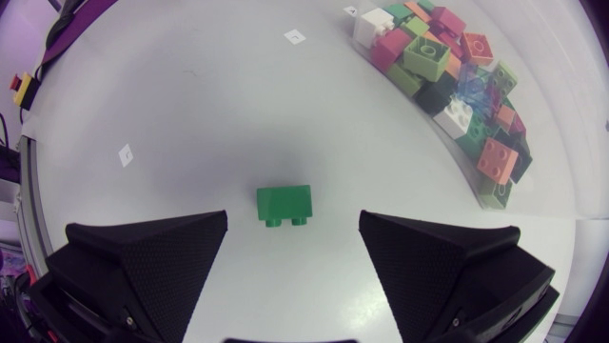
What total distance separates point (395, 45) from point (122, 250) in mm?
194

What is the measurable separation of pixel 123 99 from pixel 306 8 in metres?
0.23

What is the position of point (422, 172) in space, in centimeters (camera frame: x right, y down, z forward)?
(10.8, 1.1, 16.2)

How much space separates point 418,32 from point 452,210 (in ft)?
0.50

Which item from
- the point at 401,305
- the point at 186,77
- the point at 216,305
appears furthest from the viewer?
the point at 186,77

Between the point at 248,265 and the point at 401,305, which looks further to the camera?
the point at 248,265

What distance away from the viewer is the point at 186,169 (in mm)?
157

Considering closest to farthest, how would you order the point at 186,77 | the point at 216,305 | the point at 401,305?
the point at 401,305, the point at 216,305, the point at 186,77

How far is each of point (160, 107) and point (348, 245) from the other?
0.658ft

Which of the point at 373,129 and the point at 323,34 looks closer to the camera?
the point at 373,129

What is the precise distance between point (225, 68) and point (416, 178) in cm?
19.3

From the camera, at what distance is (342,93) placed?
6.88 inches

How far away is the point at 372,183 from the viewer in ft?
0.52

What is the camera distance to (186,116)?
167mm

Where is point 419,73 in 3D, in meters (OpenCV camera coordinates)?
(0.097, -0.068, 0.141)

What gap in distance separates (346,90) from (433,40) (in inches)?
3.42

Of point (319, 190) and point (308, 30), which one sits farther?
point (308, 30)

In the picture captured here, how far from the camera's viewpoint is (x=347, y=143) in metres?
0.17

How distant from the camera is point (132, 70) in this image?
178mm

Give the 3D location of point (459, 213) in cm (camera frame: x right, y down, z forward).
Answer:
(15.2, 5.0, 15.5)

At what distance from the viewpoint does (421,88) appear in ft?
0.49

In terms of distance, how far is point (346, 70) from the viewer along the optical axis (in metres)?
0.18

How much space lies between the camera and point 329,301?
13.9 cm
